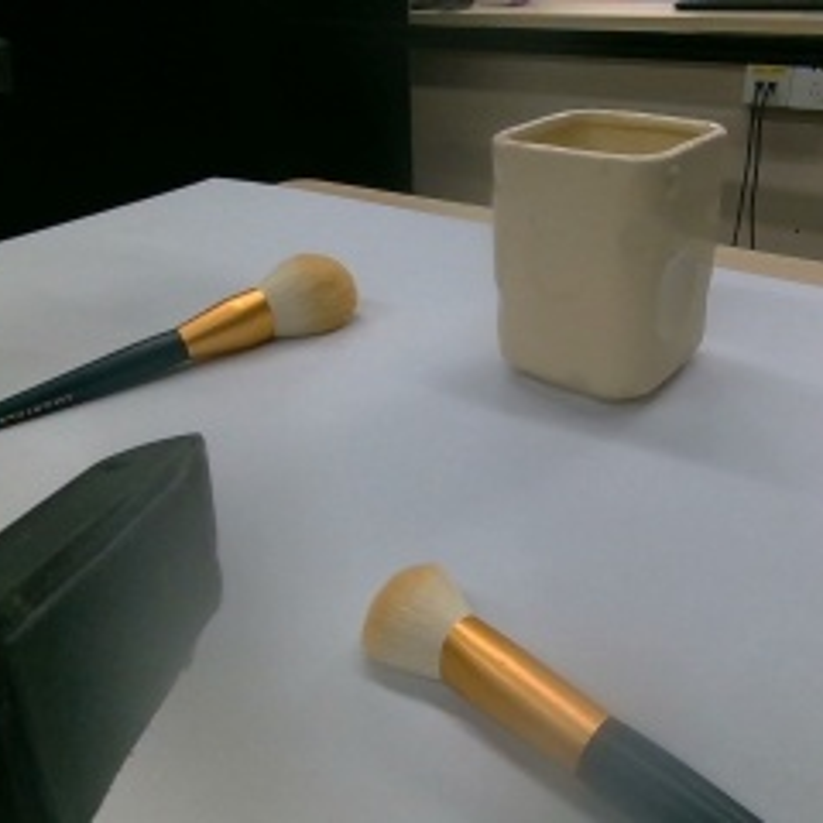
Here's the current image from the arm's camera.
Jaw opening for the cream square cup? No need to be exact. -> About 10cm
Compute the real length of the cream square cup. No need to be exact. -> About 14cm
